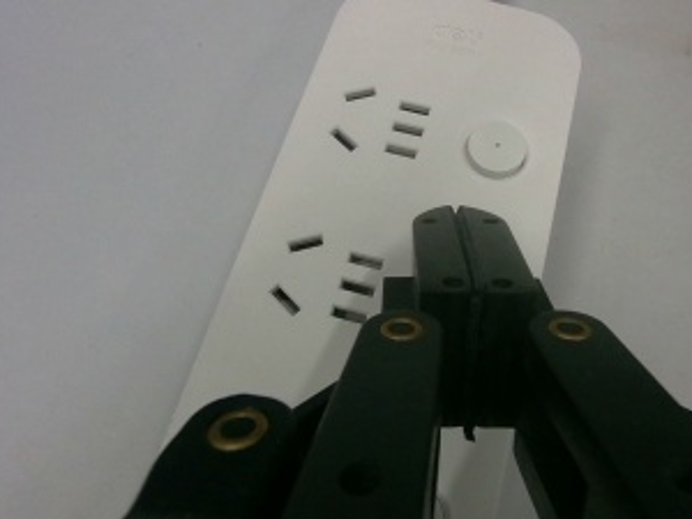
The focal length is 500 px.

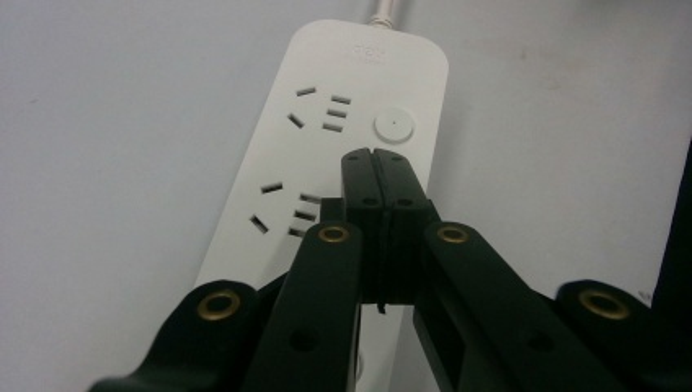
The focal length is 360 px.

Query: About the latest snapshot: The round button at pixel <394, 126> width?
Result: 1.5 centimeters, roughly.
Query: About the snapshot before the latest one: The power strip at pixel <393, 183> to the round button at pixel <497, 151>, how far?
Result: I get 2.6 centimeters.
